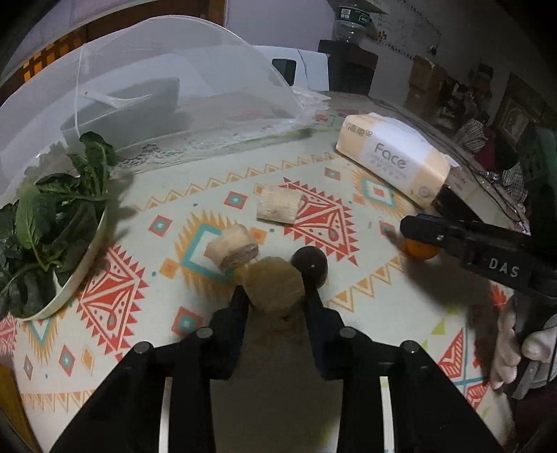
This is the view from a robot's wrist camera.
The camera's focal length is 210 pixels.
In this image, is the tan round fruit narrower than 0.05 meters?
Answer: yes
